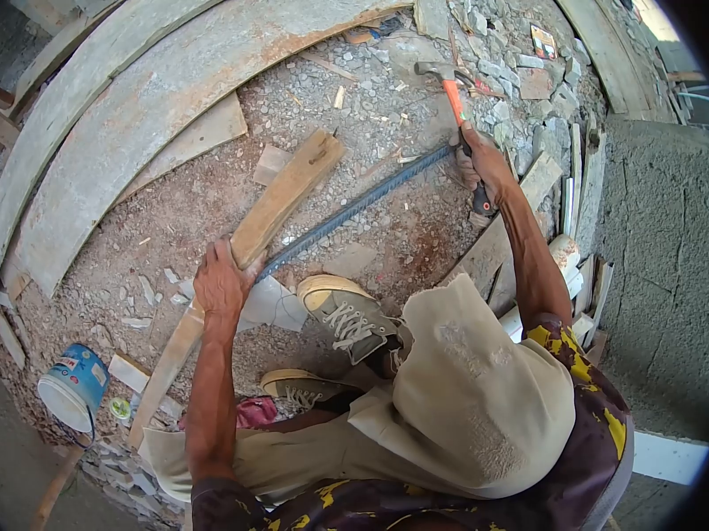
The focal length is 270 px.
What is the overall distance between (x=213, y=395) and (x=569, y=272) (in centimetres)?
74.8

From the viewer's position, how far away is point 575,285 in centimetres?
52.6

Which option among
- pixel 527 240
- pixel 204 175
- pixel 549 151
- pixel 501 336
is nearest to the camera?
pixel 501 336

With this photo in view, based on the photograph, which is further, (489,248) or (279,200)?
(489,248)

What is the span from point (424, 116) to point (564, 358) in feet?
1.446

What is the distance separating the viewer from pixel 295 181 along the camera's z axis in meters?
0.354

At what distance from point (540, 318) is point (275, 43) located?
0.540 meters

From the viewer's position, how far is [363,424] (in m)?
0.242

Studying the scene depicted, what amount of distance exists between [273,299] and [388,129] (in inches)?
15.11

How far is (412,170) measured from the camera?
0.434 m

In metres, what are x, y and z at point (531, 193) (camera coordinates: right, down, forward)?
(0.376, -0.149, 0.473)

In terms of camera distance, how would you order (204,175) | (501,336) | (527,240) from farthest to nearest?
1. (204,175)
2. (527,240)
3. (501,336)

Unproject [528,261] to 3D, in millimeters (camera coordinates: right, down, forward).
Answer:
(250, -6, 332)

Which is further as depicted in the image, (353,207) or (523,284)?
(353,207)

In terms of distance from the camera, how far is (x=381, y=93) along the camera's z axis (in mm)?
423

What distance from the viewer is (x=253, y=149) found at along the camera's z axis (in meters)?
0.391

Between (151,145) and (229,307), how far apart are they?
0.290 meters

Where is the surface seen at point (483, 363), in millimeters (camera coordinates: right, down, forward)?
(83, 61, 151)

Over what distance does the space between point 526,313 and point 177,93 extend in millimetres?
599

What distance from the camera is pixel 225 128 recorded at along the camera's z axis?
1.137ft

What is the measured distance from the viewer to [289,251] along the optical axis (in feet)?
1.502

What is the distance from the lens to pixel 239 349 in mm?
558

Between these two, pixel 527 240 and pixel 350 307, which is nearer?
pixel 527 240
